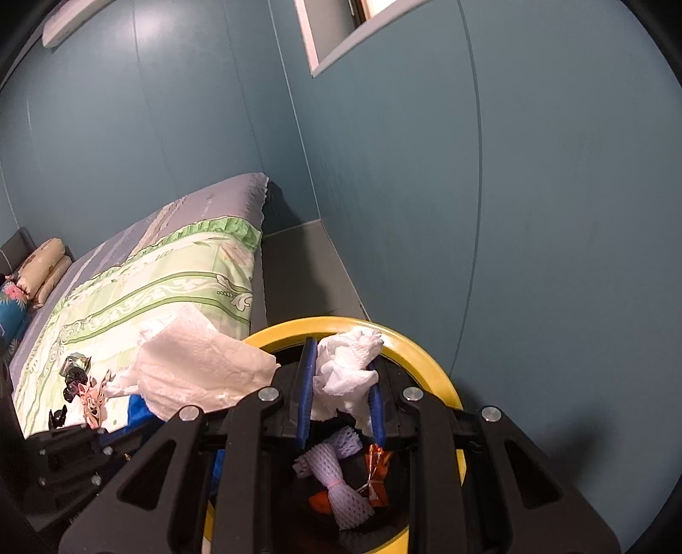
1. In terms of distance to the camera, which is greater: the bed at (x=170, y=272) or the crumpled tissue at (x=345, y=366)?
The bed
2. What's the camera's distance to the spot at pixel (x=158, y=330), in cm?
Approx. 9.6 centimeters
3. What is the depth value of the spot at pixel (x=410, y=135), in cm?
Approx. 27.8 centimeters
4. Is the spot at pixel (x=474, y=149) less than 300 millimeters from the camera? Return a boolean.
True
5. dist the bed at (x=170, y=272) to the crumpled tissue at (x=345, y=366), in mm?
Approx. 540 millimeters
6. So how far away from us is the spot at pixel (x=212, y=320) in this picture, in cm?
Approx. 39.7 centimeters
